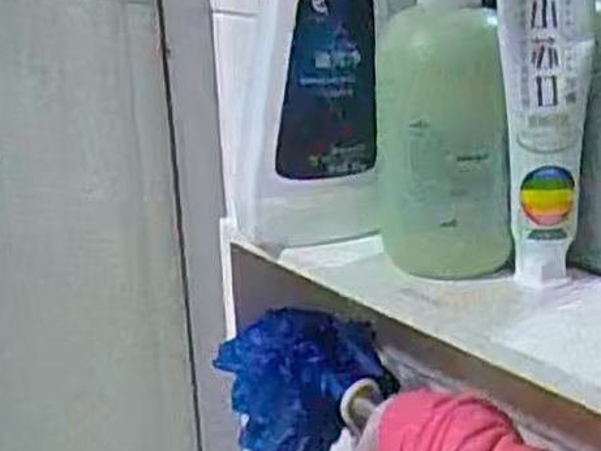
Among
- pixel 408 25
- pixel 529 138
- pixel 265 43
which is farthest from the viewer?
pixel 265 43

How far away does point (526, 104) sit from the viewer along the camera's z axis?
0.451 metres

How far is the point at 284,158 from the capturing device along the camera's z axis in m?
0.540

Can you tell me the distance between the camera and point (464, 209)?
471 millimetres

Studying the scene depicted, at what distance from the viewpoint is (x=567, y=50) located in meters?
0.444

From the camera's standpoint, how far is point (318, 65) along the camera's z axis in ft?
1.730

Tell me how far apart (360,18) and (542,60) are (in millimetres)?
112

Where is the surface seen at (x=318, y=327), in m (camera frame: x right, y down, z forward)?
(0.011, 0.061, 0.589)

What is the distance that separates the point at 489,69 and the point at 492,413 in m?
0.166

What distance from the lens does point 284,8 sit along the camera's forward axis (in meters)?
0.536

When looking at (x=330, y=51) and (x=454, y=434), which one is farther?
(x=330, y=51)

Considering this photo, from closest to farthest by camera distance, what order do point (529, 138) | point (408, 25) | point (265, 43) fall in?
point (529, 138)
point (408, 25)
point (265, 43)

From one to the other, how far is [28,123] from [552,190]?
1.667 ft

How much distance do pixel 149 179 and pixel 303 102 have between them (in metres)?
0.355

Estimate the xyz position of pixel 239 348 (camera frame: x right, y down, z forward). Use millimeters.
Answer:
(-35, 72, 585)

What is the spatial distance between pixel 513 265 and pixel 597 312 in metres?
0.059

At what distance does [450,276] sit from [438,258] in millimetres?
11

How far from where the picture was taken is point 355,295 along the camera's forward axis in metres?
0.495

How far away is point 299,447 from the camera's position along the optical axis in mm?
552

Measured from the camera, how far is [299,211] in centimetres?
54.6

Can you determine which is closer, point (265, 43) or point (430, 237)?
point (430, 237)

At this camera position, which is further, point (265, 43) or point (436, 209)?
point (265, 43)

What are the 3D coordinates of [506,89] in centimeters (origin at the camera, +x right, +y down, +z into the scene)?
(9.8, -6.5, 45.8)
